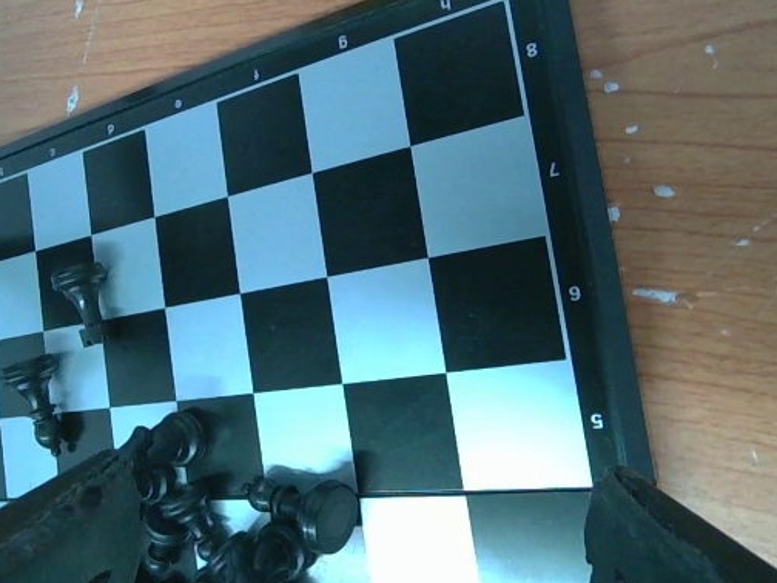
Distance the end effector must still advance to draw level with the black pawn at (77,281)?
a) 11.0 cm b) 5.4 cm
a
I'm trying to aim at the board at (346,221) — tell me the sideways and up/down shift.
left by 0.7 cm, then up by 0.7 cm
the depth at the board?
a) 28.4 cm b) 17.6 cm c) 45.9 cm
b
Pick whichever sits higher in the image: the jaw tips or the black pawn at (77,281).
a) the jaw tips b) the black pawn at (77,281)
b
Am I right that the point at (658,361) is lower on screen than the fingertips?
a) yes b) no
b
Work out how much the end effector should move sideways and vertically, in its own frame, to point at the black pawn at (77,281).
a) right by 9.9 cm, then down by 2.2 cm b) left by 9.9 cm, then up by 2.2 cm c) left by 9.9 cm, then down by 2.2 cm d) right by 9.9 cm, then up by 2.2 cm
c
